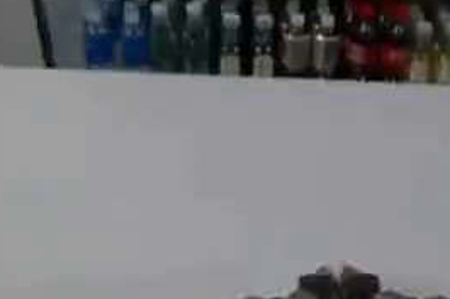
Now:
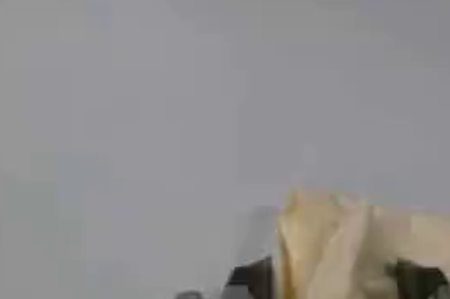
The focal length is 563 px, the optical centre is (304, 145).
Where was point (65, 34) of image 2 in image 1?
out of view
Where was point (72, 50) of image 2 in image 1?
out of view
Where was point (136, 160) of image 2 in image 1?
out of view
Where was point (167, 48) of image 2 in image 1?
out of view
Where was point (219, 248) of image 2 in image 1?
out of view
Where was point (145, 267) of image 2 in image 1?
out of view
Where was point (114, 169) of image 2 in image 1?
out of view
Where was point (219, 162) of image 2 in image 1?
out of view
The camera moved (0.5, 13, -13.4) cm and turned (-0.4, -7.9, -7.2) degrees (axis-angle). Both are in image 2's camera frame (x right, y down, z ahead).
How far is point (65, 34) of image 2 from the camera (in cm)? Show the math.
In image 1: out of view, so can't triangulate
Depth by eye: about 41.3 cm
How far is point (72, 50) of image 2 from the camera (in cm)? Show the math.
In image 1: out of view, so can't triangulate
Depth by eye: about 39.3 cm
